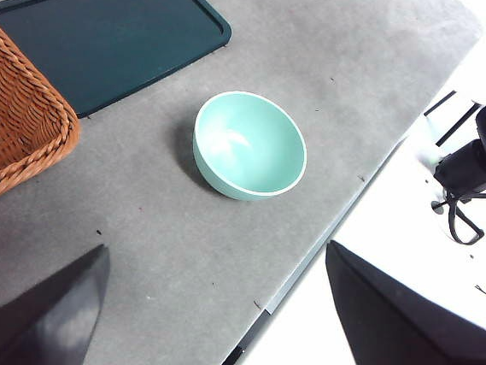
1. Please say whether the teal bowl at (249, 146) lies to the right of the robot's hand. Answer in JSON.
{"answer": true}
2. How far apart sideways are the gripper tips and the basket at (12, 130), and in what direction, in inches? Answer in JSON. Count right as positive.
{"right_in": -7.4}
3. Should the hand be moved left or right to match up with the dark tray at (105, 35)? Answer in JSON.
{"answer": "left"}
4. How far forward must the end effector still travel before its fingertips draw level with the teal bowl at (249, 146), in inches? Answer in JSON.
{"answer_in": 12.6}
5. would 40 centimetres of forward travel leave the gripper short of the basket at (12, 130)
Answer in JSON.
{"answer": false}
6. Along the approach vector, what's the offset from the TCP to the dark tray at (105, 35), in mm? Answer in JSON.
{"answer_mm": 372}
